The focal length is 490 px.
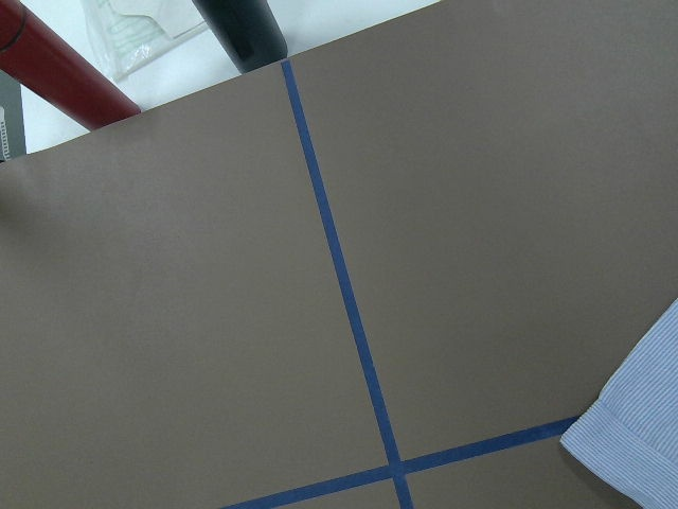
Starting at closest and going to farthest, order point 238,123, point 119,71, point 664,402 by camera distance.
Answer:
point 664,402
point 238,123
point 119,71

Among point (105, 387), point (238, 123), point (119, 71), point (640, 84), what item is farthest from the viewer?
point (119, 71)

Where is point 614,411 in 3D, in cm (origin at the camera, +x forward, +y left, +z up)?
(36.9, -20.7, -11.6)

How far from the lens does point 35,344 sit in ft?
1.59

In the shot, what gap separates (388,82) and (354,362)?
0.27 meters

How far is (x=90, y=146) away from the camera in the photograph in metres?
0.53

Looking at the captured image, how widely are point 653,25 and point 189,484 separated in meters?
0.57

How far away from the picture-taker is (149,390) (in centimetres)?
45.0

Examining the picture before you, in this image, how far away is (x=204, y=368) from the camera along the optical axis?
444mm

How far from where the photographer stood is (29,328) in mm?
491

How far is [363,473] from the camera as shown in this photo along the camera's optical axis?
397 mm

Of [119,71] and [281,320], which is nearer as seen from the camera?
[281,320]

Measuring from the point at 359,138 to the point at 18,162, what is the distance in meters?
0.38

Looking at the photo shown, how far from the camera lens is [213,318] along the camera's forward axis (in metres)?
0.45

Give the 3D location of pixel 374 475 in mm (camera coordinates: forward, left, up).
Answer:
(395, -28, -175)

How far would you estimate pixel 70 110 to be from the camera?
21.97 inches

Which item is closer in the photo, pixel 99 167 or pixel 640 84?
pixel 640 84

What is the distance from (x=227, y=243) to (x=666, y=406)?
38.5 centimetres

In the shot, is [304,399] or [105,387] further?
[105,387]

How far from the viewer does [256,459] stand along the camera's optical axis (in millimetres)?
417

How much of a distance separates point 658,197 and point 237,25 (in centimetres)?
44.0

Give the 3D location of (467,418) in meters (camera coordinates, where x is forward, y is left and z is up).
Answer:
(0.391, -0.102, -0.128)

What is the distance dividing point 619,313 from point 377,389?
20.1cm
